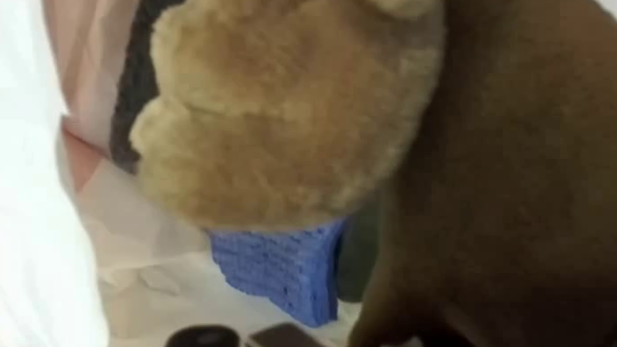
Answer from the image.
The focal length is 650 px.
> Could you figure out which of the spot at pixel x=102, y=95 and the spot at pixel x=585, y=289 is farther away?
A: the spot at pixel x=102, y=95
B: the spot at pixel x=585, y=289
A
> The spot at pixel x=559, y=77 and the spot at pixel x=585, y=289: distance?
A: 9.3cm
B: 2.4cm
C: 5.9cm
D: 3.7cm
D
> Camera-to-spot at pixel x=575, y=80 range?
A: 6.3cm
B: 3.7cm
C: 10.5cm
C
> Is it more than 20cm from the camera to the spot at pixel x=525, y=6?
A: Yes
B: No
B
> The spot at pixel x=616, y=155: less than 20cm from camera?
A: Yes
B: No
A
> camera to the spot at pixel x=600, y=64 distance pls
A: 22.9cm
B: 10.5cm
B
